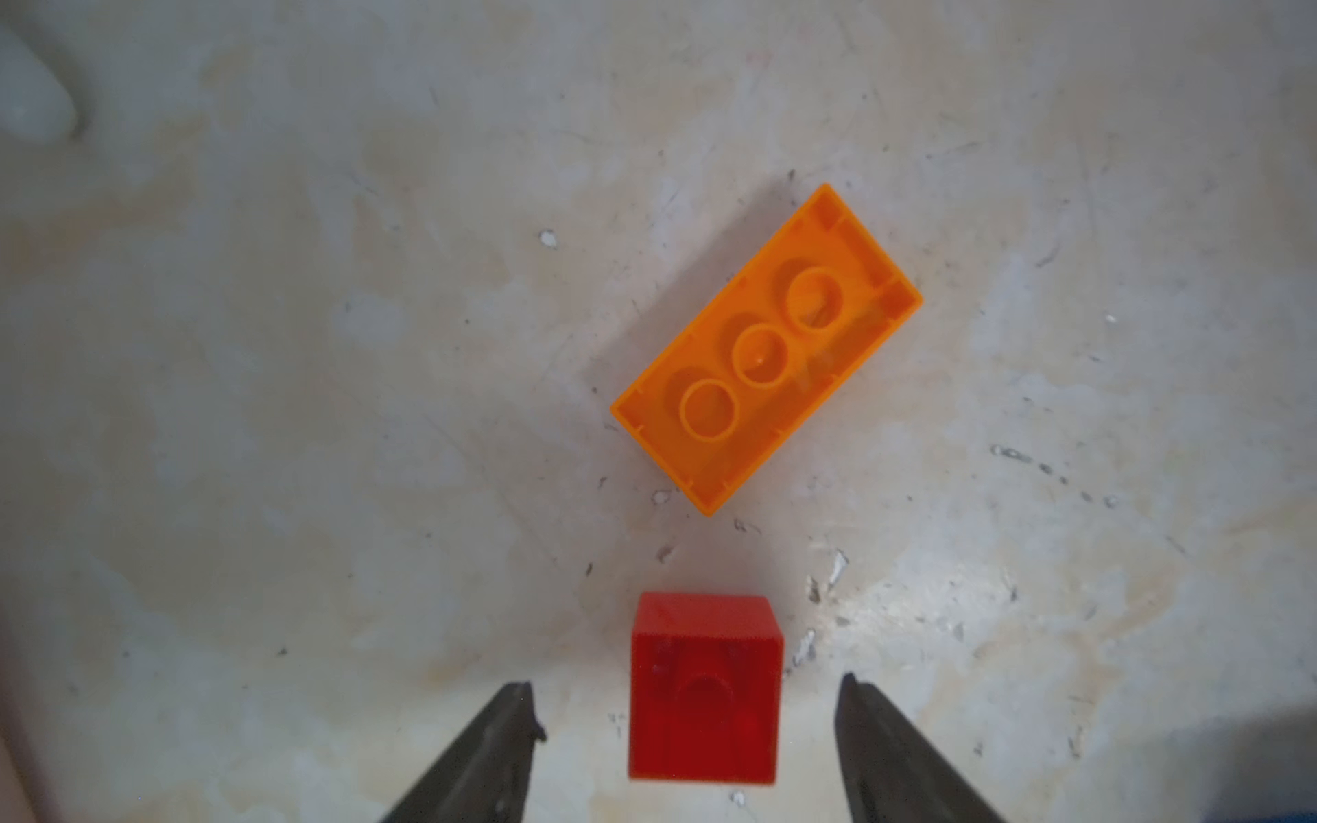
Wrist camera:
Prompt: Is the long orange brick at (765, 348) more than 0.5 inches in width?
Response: Yes

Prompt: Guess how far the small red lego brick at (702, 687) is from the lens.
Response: 9.7 centimeters

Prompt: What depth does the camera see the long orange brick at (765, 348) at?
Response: 9.8 centimeters

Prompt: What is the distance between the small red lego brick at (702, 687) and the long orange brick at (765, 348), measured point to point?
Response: 6.8 centimeters

